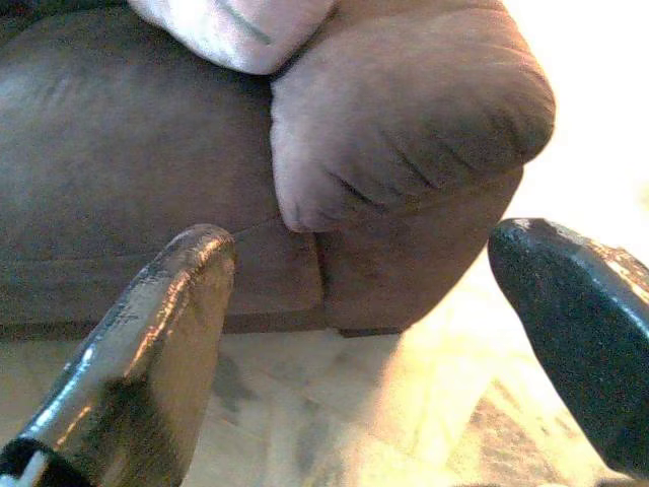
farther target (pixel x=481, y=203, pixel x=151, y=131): pixel x=151, y=131
